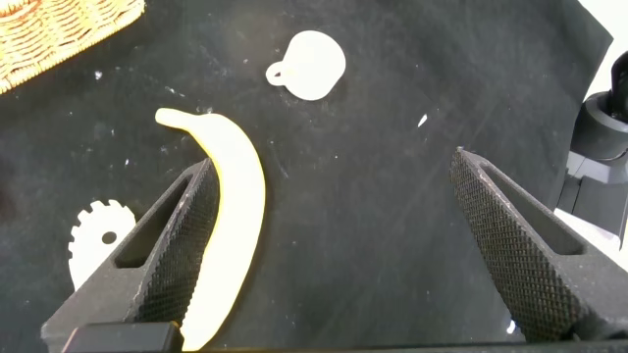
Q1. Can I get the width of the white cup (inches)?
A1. 2.1

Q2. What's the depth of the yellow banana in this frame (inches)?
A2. 8.8

